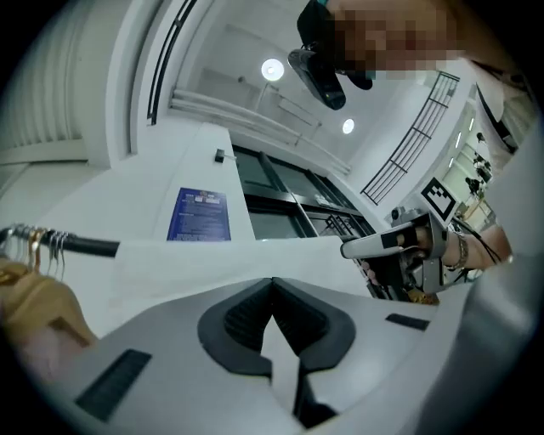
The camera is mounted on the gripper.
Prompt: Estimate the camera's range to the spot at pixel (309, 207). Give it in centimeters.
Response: Roughly 199.1 centimeters from the viewpoint.

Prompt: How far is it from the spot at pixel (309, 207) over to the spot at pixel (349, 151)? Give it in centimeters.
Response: That's roughly 405.5 centimeters.

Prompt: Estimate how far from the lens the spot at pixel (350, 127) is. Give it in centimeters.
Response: 343.8 centimeters.

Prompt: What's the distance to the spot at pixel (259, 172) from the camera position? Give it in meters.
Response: About 2.495 meters.

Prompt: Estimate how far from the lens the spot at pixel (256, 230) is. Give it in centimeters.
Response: About 134.7 centimeters from the camera.

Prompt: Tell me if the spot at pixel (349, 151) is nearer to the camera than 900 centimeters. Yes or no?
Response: Yes

